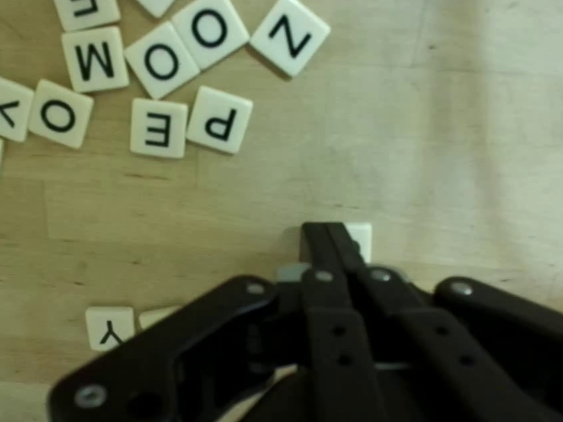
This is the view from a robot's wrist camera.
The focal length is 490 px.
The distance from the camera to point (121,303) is 190 millimeters.
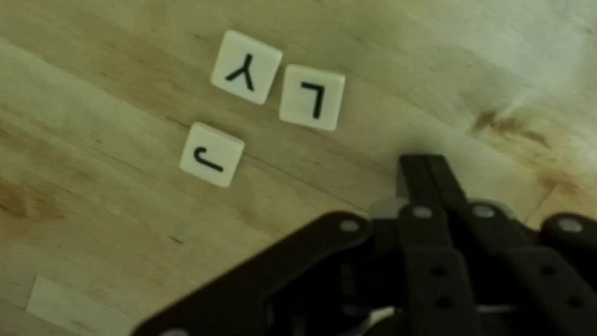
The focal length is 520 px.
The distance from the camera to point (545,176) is 166 millimeters.
